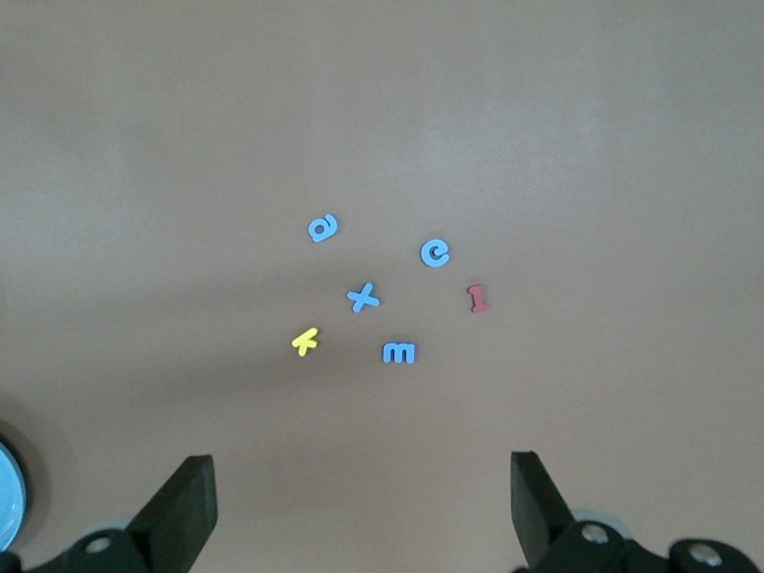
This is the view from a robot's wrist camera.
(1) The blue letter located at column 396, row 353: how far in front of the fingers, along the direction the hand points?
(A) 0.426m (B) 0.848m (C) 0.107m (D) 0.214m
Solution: (A) 0.426m
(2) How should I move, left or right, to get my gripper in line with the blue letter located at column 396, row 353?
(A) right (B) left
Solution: (A) right
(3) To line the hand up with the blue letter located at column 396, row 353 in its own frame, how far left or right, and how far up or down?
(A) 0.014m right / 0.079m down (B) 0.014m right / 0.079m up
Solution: (A) 0.014m right / 0.079m down
